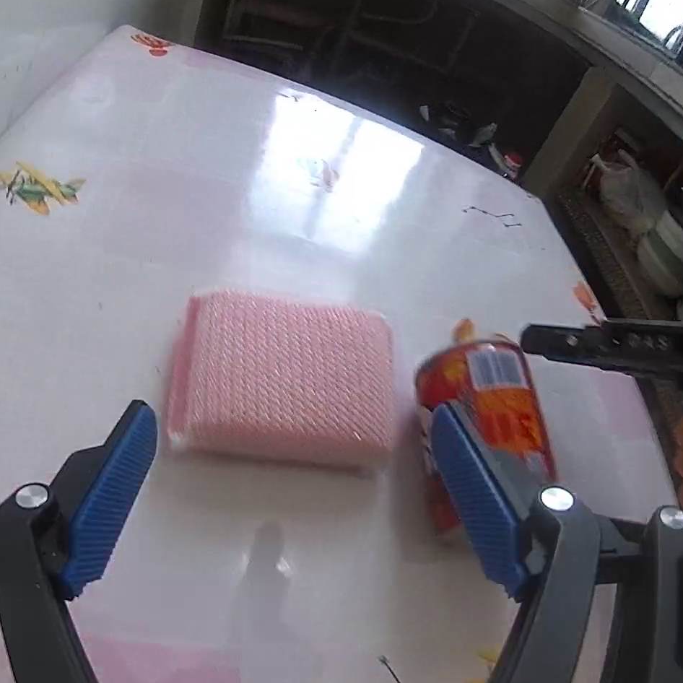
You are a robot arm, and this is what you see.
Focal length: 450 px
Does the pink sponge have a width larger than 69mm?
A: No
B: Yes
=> B
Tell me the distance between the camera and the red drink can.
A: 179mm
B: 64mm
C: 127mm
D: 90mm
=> A
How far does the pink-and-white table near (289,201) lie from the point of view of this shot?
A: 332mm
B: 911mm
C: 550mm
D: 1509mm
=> A
